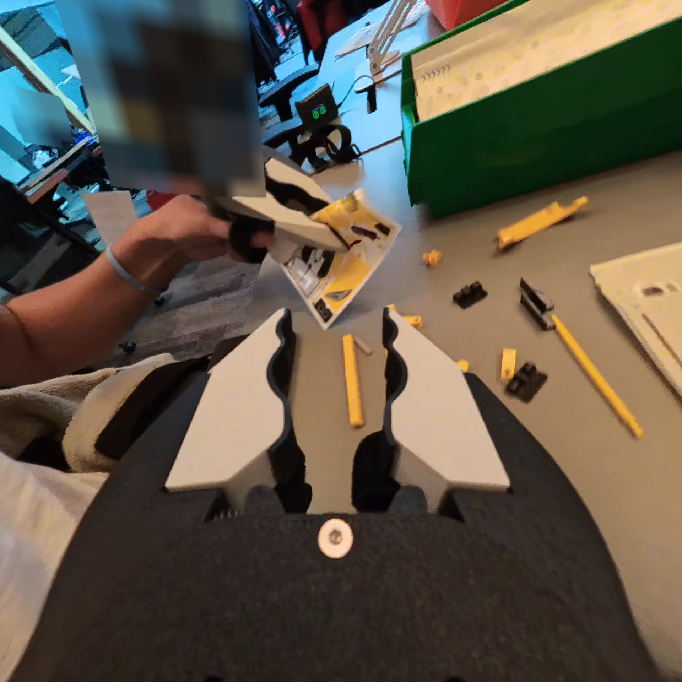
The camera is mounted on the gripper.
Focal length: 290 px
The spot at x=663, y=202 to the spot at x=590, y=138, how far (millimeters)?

78 mm

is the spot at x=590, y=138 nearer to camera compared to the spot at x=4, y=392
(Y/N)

Y

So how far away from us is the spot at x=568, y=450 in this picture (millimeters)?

166 mm

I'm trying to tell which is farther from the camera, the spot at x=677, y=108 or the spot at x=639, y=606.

The spot at x=677, y=108

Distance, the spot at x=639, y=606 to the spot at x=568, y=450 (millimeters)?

67 mm

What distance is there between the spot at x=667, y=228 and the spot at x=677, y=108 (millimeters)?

96 mm

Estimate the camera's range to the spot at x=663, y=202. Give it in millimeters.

227 mm

